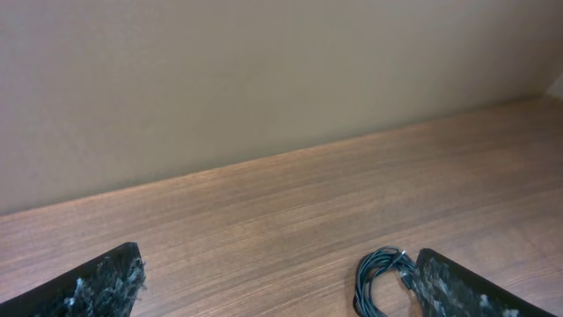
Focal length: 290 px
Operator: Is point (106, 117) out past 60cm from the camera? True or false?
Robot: false
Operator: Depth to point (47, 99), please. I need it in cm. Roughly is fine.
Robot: about 39cm
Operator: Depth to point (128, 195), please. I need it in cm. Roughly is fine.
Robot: about 50cm
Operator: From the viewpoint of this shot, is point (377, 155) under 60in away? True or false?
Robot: true
